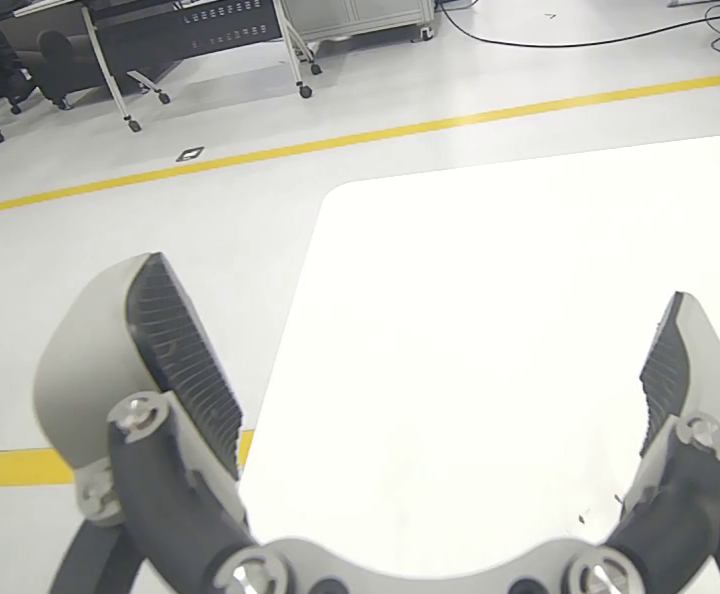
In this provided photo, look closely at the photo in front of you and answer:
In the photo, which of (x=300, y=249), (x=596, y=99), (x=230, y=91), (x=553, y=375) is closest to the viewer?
(x=553, y=375)

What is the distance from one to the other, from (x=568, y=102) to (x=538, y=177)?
1.731m

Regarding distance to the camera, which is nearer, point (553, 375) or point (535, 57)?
point (553, 375)

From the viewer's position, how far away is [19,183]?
259.0 cm

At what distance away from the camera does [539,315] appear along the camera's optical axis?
0.338m

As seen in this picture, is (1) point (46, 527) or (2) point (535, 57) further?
(2) point (535, 57)

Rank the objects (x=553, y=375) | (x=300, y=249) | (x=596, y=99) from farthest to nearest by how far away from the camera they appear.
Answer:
(x=596, y=99) > (x=300, y=249) > (x=553, y=375)

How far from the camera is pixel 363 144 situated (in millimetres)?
1999

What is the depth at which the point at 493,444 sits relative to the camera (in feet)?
0.945

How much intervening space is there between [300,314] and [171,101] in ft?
9.552

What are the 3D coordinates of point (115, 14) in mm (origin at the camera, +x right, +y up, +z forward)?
(-1213, 1397, 2447)

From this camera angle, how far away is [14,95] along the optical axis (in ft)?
11.564

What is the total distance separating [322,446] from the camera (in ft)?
1.061

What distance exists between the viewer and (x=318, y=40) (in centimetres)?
283.9

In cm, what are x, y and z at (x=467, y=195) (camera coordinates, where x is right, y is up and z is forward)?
(10.3, 9.8, 44.9)

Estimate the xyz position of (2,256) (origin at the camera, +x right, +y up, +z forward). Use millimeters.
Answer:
(-1432, 165, 2096)

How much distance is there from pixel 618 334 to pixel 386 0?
2.921 metres

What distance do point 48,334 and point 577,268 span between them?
68.56 inches

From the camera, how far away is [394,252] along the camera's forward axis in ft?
1.394

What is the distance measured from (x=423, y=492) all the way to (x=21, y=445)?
1435mm

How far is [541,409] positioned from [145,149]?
260.9cm

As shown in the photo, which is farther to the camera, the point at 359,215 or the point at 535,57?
the point at 535,57

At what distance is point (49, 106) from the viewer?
133.24 inches
